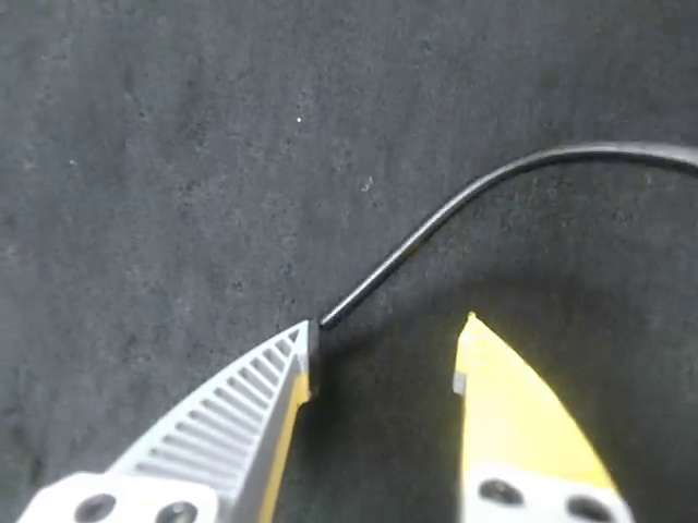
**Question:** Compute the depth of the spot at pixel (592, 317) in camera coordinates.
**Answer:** ~14.4 centimeters

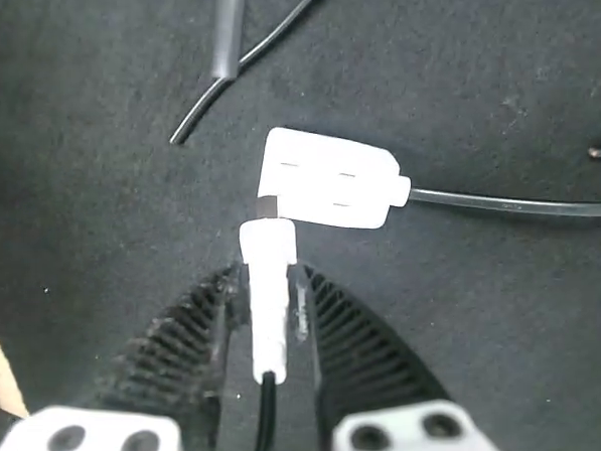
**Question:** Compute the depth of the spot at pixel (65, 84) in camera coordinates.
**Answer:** ~17.0 centimeters

